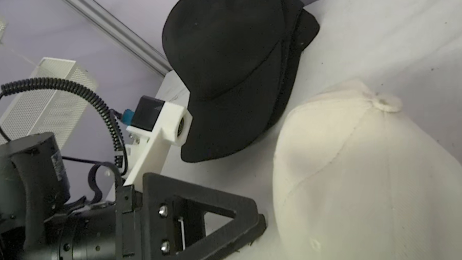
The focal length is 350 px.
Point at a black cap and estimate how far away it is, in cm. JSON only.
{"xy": [239, 30], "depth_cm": 38.6}
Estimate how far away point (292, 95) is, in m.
0.402
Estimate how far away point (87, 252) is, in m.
0.242
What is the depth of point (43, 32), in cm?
70.7
